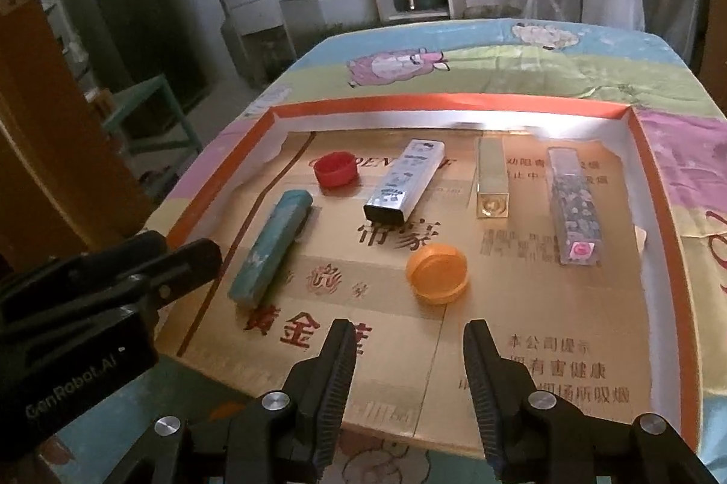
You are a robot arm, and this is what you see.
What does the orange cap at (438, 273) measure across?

3.0 cm.

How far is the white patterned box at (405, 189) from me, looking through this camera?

21.7 cm.

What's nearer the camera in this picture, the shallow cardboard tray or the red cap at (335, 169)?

The shallow cardboard tray.

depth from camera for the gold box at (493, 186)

20.2 cm.

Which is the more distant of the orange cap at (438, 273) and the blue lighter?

The blue lighter.

